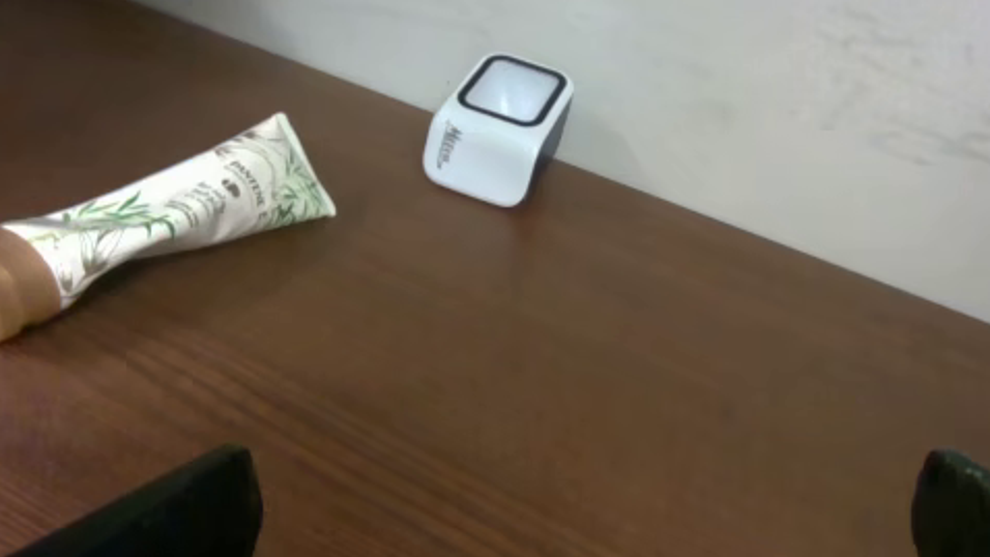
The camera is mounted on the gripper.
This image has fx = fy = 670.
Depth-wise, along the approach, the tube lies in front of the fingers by 7.4 inches.
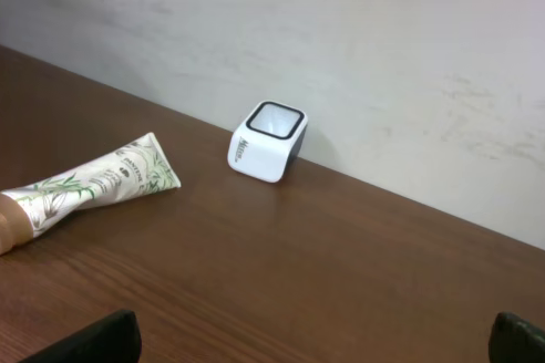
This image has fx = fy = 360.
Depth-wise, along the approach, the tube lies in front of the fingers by 7.3 inches.
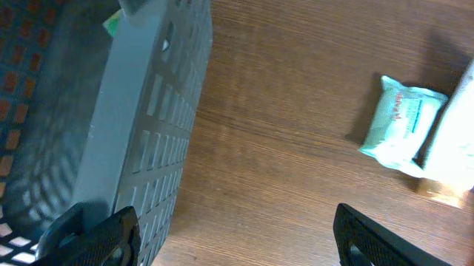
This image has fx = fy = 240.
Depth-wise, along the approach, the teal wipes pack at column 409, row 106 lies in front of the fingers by 9.0 inches.
